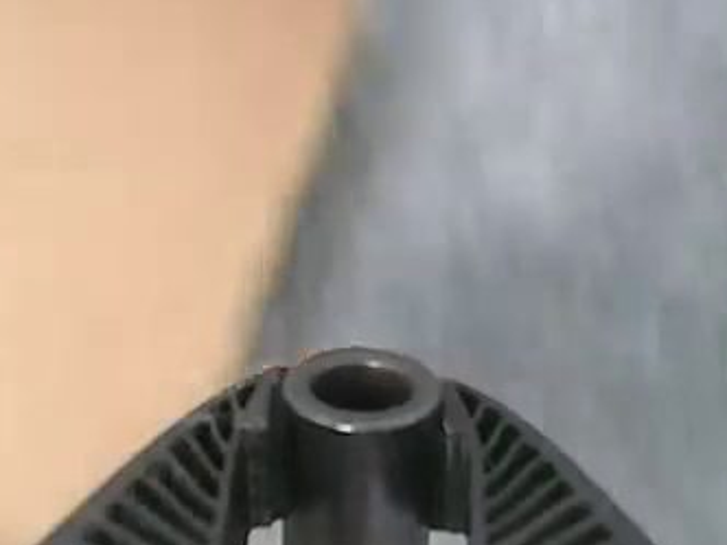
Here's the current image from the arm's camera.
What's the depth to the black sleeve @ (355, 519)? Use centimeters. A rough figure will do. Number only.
12
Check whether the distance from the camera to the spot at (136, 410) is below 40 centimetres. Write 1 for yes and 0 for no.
1
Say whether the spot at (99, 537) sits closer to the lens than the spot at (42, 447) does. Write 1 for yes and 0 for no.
1
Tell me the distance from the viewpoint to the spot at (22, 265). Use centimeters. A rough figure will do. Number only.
23
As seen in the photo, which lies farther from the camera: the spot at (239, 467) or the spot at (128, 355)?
spot at (128, 355)
